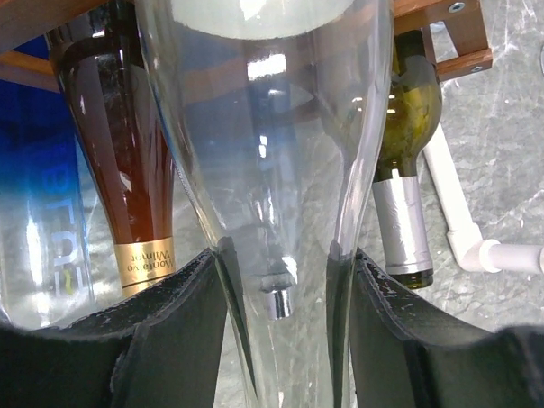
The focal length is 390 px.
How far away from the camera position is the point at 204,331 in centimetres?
10.3

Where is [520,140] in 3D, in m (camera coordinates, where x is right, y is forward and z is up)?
(0.312, 0.460, 0.080)

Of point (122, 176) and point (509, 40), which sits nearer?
point (122, 176)

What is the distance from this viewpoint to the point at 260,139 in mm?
111

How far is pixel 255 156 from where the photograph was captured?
112 millimetres

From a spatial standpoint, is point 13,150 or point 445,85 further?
point 445,85

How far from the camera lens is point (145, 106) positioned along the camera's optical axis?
0.204 metres

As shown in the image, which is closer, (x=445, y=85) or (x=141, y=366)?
(x=141, y=366)

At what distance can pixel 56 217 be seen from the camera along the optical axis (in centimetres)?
29.1

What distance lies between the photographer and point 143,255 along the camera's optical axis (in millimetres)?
202

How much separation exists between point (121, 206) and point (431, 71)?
196 millimetres

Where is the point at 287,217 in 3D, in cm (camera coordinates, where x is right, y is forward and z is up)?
(0.5, 11.2, -0.4)

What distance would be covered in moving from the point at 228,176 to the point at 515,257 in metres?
0.327

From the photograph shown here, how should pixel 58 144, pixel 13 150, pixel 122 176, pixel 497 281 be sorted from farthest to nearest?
pixel 497 281
pixel 13 150
pixel 58 144
pixel 122 176

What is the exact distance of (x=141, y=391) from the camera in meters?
0.065

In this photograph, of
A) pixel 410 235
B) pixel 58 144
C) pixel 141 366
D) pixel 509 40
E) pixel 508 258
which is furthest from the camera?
pixel 509 40

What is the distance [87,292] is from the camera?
28.1cm

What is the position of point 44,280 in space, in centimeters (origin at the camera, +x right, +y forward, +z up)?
(-17.8, 32.0, -6.0)

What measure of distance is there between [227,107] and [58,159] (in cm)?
22.5

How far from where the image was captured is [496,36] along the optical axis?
0.470 metres

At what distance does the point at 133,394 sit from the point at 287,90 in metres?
0.083

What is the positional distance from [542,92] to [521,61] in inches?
1.98

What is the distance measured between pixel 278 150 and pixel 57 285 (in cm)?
26.1
